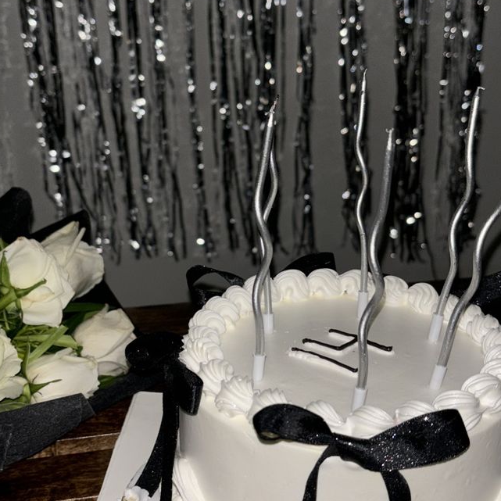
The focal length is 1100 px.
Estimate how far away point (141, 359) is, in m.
0.583
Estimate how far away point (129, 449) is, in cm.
65.0
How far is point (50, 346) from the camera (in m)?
0.634
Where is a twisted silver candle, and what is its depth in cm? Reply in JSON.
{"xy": [263, 242], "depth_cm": 49.8}
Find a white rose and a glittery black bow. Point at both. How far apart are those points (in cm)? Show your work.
White rose: at (33, 273), depth ≈ 60.7 cm
Glittery black bow: at (164, 450), depth ≈ 55.8 cm
Difference across the image ≈ 11.9 cm
Depth difference = 60.7 − 55.8 = 4.9 cm
Distance = √(difference across the image² + depth difference²) = √(11.9² + 4.9²) = 12.9 cm
